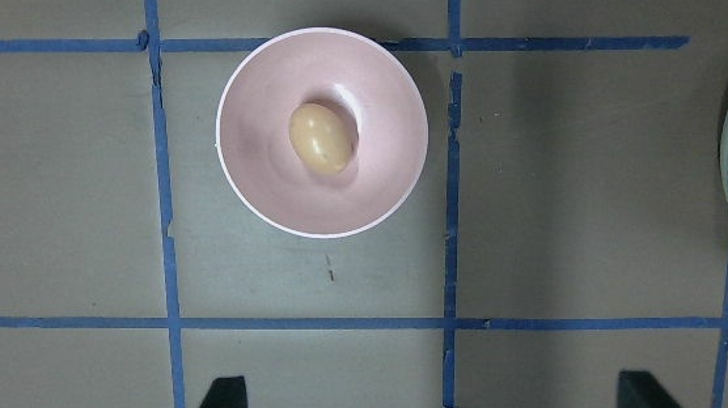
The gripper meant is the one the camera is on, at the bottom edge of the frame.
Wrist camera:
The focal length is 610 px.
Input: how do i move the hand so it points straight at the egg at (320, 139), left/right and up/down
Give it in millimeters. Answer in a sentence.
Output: The move is 60 millimetres to the left and 49 millimetres up.
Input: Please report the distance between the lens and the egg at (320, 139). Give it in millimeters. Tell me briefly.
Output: It's roughly 456 millimetres from the lens.
